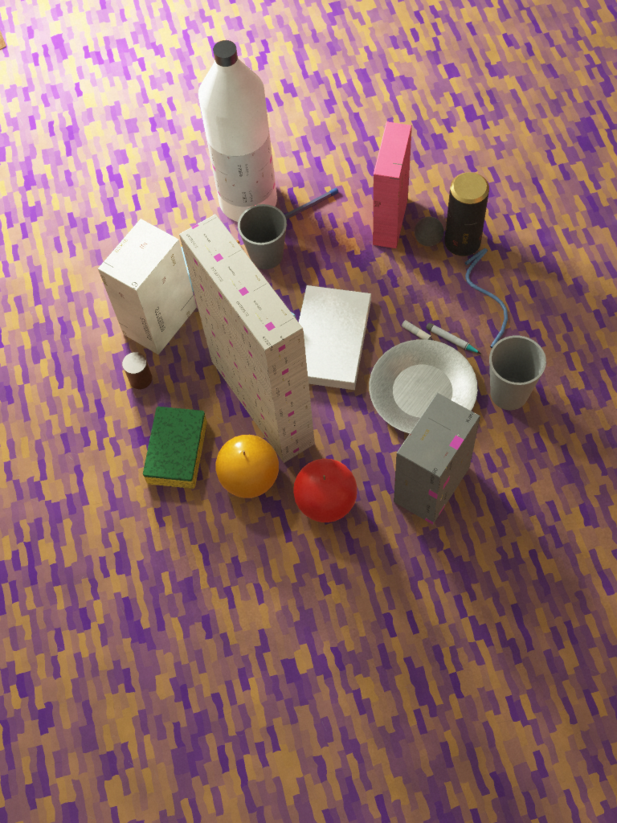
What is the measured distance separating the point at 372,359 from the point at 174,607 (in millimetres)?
436

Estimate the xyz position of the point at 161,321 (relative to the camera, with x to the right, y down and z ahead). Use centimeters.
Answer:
(-20.2, -12.4, 153.4)

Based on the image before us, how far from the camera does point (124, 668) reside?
1386mm

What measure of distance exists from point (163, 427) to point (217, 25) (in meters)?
0.753

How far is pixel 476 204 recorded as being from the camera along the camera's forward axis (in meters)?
1.516

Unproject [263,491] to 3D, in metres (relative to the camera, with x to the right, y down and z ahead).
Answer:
(-0.059, 0.103, 1.443)

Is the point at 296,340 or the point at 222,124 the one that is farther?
the point at 222,124

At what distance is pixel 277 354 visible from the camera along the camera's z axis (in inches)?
49.01

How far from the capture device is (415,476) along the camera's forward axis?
53.11 inches

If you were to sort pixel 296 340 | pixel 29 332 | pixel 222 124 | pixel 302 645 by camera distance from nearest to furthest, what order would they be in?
1. pixel 296 340
2. pixel 302 645
3. pixel 222 124
4. pixel 29 332

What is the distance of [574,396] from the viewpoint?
1522mm

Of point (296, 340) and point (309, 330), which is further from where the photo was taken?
point (309, 330)

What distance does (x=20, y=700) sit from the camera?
1.375 m

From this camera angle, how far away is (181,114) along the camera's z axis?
1773mm

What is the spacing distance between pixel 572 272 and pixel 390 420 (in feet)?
1.182

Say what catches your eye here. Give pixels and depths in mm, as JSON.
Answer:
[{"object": "pen", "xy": [451, 337], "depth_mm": 1560}, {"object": "pencil", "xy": [312, 203], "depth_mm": 1675}]

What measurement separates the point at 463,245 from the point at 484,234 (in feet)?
0.204

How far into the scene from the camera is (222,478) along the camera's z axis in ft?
4.708
